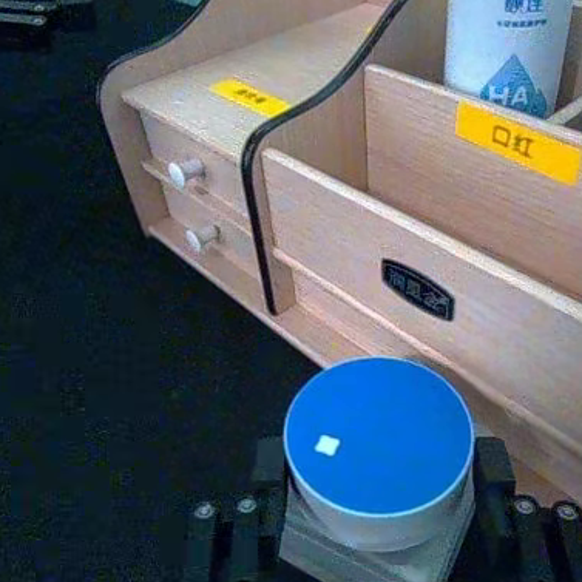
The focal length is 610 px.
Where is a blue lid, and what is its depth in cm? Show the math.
Position in the image: (378, 429)
Opposite edges: (284, 436), (473, 436)
Span in pixels = 473 − 284 = 189 px
Actual span ≈ 4.7 cm
Distance from the camera = focal length × actual span / span in pixels = 610 × 4.7 / 189 = 15.2 cm
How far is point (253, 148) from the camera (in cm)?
22.6
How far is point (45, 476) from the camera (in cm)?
22.9
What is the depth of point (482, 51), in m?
0.21
